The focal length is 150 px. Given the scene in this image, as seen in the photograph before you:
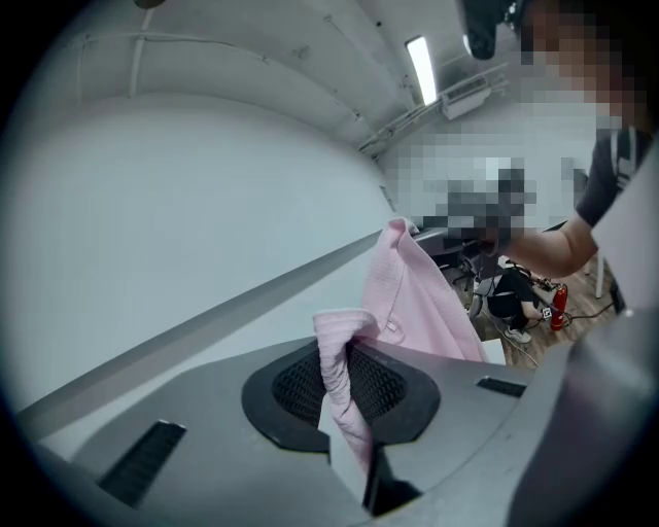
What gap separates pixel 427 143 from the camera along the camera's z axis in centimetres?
233.5

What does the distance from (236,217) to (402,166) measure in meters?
3.424

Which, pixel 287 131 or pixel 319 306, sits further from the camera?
pixel 287 131

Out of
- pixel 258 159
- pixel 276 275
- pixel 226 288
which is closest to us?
pixel 226 288

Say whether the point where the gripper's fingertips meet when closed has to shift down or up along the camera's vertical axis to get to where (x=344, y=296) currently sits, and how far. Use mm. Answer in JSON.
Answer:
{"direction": "down", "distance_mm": 212}

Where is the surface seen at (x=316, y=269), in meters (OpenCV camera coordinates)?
(-0.104, 0.044, 1.075)

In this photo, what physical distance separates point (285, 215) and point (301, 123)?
1.426 m

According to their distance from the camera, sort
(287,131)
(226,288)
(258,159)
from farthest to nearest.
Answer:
(287,131) > (258,159) > (226,288)

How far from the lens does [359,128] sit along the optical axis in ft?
5.997

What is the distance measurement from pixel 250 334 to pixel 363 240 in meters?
1.412

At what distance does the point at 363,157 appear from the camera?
2.461m

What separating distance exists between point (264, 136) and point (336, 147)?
3.815 ft

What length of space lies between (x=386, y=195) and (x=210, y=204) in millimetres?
2723

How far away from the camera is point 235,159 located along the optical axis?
28.22 inches

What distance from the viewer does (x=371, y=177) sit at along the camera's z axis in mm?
2298

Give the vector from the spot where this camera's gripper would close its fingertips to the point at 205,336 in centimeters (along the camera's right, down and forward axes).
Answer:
(-53.8, 25.5, 40.2)

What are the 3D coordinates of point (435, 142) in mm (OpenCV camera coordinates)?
(2029, -2369, 2252)

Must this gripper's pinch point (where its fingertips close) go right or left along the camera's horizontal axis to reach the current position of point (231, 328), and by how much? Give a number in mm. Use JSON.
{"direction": "left", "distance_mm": 460}

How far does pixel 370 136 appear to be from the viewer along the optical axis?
6.933 ft

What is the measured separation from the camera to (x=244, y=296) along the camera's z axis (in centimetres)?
68.6

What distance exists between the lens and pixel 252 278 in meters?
0.611

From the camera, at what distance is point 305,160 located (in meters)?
1.195

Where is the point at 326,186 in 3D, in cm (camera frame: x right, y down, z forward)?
(-4.0, -66.3, 126.9)

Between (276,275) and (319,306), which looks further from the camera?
(319,306)

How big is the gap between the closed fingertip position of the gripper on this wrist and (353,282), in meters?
1.231

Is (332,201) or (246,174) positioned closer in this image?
(246,174)

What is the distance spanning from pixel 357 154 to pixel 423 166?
1.432 m
